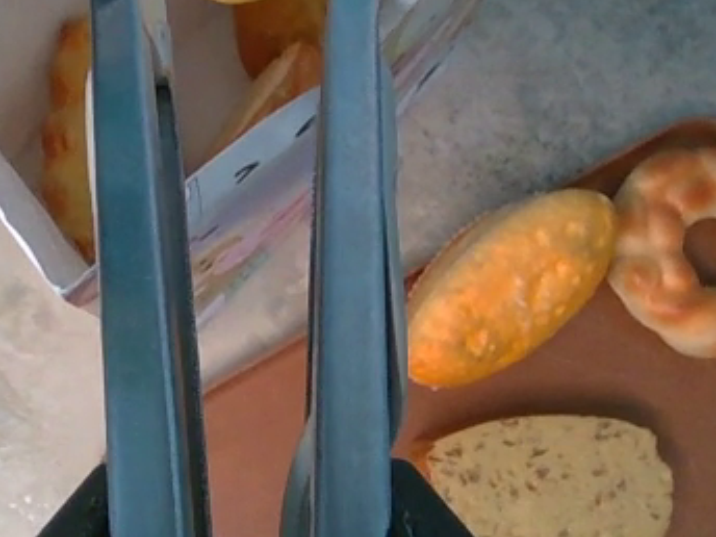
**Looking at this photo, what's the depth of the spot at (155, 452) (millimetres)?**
79 mm

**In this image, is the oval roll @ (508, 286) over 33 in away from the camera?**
nope

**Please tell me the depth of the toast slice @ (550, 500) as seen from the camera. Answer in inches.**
15.2 in

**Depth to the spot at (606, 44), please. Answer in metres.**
0.458 m

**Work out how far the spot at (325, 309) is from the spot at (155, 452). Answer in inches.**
0.9 in

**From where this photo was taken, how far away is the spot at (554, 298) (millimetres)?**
374 mm

